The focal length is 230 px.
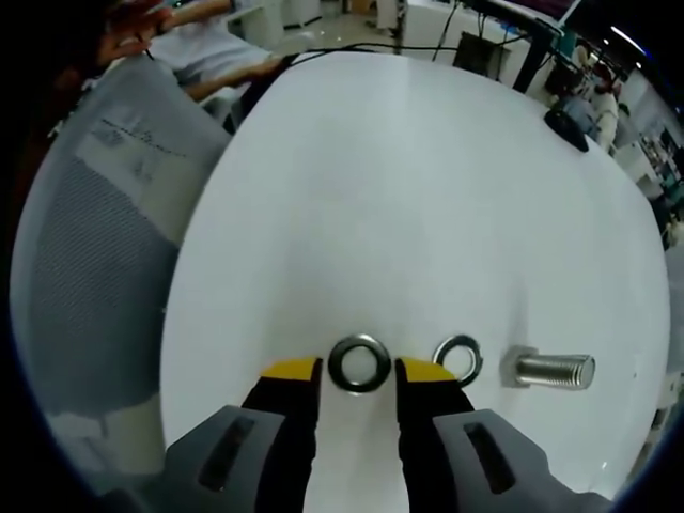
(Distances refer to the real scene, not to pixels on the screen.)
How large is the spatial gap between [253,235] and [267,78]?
621 mm

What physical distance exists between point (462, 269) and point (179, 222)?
24.2cm

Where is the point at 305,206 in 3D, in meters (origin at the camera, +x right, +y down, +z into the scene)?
(-0.030, -0.038, 0.152)

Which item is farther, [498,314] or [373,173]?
[373,173]

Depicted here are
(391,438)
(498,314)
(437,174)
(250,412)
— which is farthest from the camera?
(437,174)

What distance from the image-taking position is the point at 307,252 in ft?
0.463

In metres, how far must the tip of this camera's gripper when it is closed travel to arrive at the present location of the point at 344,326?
0.025

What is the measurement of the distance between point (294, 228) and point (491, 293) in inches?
5.49

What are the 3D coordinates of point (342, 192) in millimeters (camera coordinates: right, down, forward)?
(-4, -48, 155)

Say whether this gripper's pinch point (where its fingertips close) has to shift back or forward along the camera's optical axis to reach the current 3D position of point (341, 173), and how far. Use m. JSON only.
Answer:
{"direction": "forward", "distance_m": 0.035}

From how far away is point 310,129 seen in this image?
179mm

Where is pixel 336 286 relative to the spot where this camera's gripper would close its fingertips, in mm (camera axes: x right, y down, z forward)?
(-12, -47, 9)

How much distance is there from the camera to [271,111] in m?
0.193

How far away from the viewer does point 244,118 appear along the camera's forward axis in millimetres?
490

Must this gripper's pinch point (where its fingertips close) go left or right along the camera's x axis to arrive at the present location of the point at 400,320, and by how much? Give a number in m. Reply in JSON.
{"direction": "right", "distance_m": 0.026}

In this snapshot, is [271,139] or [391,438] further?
[271,139]

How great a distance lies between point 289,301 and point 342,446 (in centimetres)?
9.7

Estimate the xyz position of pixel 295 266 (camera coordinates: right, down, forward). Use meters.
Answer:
(-0.033, 0.003, 0.139)

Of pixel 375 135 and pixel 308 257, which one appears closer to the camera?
pixel 308 257

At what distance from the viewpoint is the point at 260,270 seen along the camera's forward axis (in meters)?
0.139

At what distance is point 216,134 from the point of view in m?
0.180

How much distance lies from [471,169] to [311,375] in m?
0.190

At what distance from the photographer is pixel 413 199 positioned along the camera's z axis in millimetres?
152

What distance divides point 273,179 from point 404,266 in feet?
0.385

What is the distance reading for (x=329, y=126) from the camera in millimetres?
179

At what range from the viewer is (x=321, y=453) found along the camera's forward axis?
102 millimetres

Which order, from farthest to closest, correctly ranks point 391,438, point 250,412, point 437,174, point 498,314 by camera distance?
point 437,174
point 498,314
point 391,438
point 250,412
